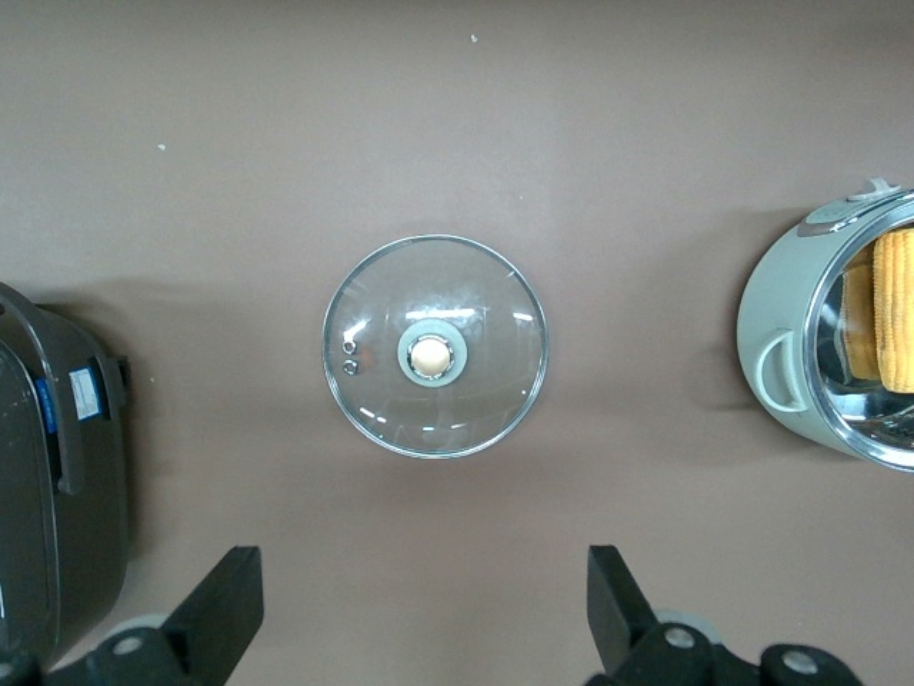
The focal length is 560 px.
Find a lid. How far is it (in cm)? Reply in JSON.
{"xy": [433, 349], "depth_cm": 53.8}
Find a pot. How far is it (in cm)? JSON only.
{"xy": [777, 327], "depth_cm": 49.2}
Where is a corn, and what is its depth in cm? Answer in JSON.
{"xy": [891, 307], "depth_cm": 51.0}
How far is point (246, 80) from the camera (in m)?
0.561
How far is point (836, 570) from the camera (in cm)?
62.0
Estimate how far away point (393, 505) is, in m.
0.613
